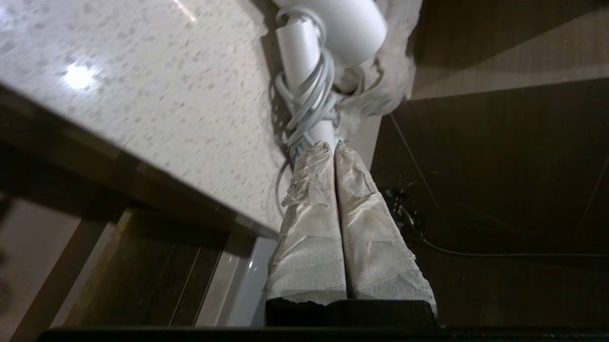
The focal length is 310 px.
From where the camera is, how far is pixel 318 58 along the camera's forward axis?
28.3 centimetres

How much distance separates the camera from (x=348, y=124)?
389mm

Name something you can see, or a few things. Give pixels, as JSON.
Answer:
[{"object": "white towel", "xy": [395, 71]}, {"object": "hair dryer", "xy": [333, 29]}, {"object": "speckled counter", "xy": [157, 95]}]

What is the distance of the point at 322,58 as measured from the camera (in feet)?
0.935
